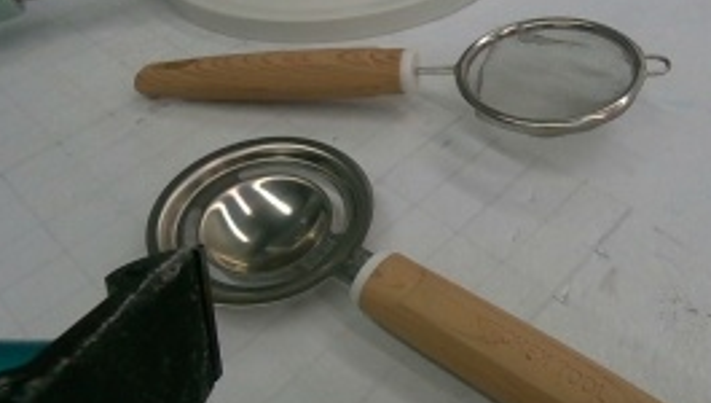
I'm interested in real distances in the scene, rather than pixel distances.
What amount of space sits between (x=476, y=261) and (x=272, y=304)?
2.55 inches

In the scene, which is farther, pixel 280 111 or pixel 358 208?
pixel 280 111

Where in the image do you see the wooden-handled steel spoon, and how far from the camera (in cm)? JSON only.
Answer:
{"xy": [452, 323], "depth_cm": 14.8}

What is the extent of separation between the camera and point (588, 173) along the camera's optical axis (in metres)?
0.199

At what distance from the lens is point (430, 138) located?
0.224m

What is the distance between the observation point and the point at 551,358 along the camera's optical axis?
0.136m

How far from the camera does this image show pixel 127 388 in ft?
0.227

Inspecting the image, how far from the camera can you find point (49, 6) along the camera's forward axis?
0.340m

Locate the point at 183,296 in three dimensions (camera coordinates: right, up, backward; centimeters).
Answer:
(-2.3, -1.3, -8.1)

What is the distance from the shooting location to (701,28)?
248mm

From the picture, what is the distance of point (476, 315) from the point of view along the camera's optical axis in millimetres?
148

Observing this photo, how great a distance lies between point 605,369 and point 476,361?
32mm

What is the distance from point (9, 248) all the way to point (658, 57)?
0.262m

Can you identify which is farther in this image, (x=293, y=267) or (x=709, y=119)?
(x=709, y=119)

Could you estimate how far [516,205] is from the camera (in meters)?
0.194

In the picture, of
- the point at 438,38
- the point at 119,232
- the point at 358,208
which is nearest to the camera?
the point at 358,208

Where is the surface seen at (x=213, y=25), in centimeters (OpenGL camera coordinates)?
(-6.7, 8.5, -30.0)
